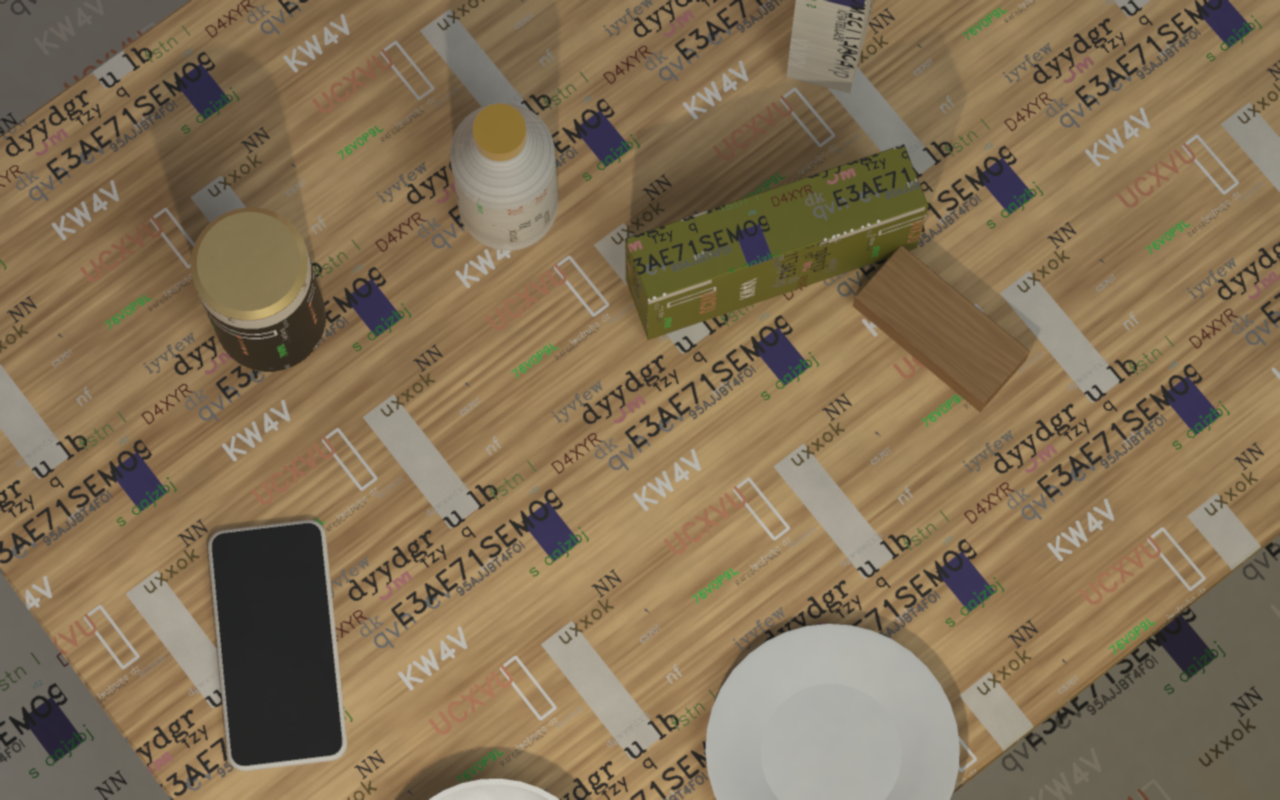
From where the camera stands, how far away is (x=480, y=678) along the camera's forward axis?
78.13 inches

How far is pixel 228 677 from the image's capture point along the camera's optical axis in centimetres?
197.6

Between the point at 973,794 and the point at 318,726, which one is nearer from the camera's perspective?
the point at 318,726

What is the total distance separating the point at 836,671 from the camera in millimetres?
1978

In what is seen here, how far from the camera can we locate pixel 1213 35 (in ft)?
6.833

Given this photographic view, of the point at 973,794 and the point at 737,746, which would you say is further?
the point at 973,794

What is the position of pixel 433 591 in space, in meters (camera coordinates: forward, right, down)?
(1.997, -0.120, 0.111)

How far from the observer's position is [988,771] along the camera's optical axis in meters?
2.823

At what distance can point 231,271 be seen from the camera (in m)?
1.918

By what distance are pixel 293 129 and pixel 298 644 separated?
1.038 ft

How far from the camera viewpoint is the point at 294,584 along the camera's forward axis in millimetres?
1990

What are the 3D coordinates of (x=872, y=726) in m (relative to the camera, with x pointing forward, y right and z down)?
(1.974, 0.134, 0.188)

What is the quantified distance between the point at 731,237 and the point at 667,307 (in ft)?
0.187

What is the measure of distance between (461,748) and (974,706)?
0.297 meters

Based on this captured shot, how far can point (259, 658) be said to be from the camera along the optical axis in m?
1.979

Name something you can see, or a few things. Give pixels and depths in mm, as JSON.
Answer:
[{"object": "bottle", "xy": [505, 176], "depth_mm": 1943}, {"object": "phone", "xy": [277, 645], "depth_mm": 1981}]

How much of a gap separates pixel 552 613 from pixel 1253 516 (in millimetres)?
414
